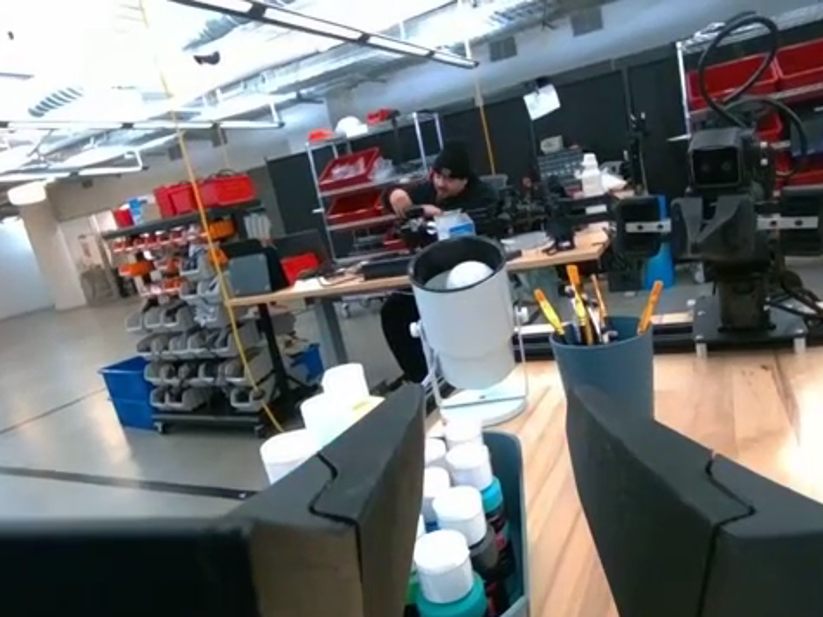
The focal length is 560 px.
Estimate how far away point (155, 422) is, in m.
3.373
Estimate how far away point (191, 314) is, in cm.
300.2
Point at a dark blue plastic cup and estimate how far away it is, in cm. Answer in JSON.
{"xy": [603, 366], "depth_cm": 44.4}
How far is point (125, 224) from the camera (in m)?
3.120
